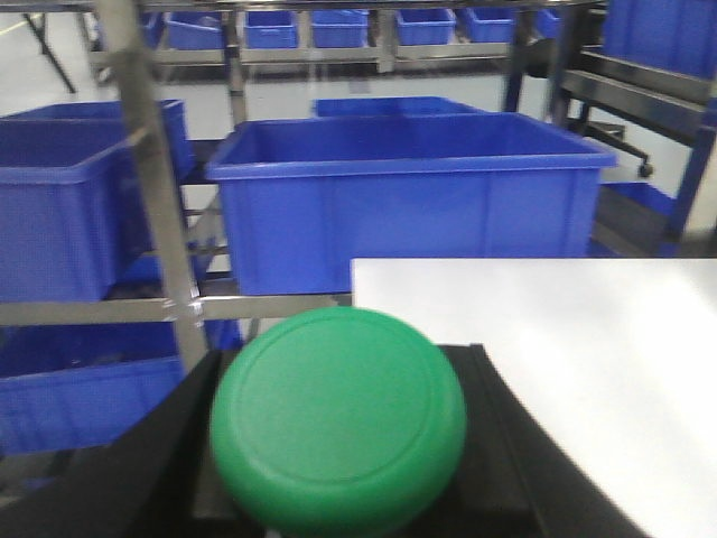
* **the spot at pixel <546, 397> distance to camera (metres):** 0.48
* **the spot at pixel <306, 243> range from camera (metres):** 0.67
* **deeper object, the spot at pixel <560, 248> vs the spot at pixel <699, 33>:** spot at pixel <699, 33>
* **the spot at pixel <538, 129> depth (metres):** 0.83
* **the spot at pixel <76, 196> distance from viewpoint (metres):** 0.62
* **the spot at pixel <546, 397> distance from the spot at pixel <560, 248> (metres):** 0.26
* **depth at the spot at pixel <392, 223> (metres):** 0.66
